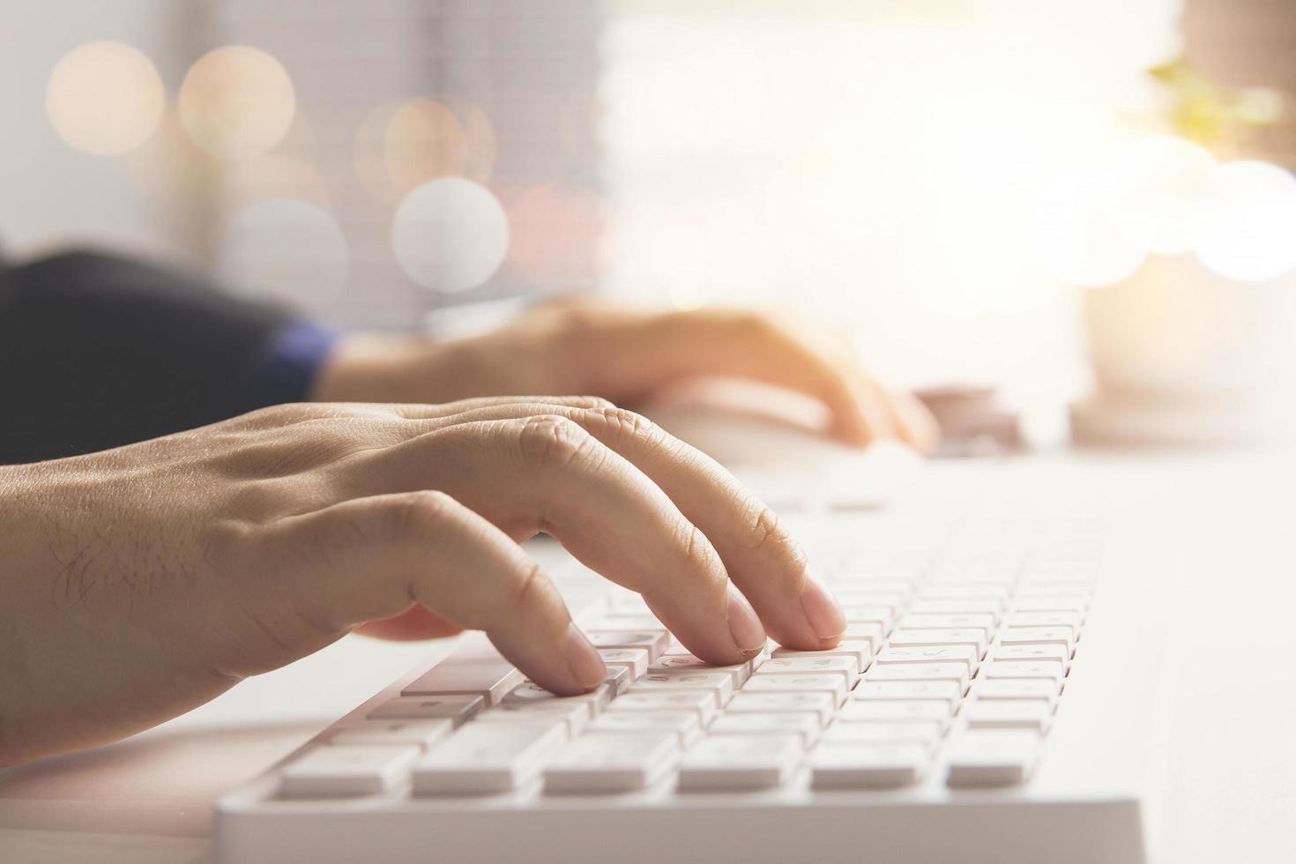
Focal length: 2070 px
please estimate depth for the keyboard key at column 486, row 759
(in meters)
0.237m or so.
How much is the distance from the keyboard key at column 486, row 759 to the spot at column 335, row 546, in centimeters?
Estimated: 3.7cm.
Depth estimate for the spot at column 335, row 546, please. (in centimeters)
Roughly 25.8cm.
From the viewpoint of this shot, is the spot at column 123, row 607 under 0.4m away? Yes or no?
yes
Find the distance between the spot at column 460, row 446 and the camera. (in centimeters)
Roughly 27.0cm from the viewpoint.
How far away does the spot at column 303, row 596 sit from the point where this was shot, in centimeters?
Roughly 25.8cm.
